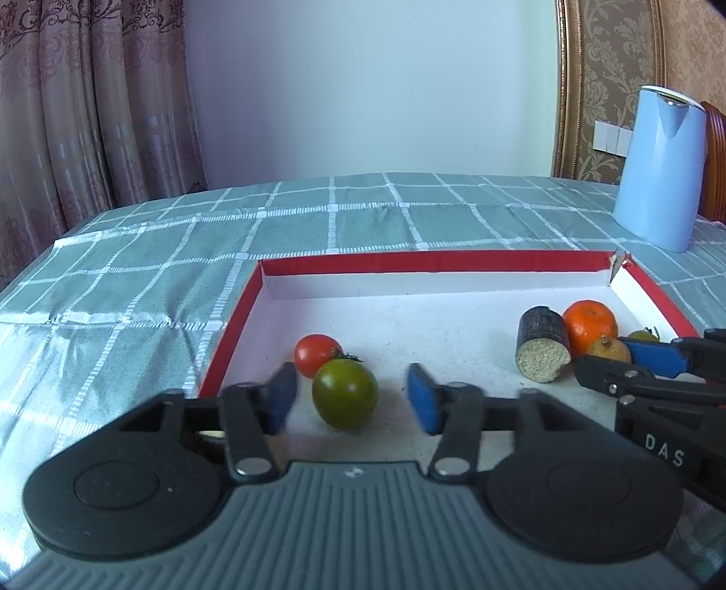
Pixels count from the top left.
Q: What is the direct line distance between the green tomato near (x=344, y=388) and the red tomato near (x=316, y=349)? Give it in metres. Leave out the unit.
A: 0.048
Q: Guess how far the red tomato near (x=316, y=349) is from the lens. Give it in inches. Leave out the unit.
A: 7.2
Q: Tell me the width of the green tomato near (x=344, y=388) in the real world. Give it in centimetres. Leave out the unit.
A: 2.9
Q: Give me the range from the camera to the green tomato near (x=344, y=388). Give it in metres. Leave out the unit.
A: 0.139
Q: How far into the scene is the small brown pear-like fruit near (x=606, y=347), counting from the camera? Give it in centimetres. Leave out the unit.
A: 15.0
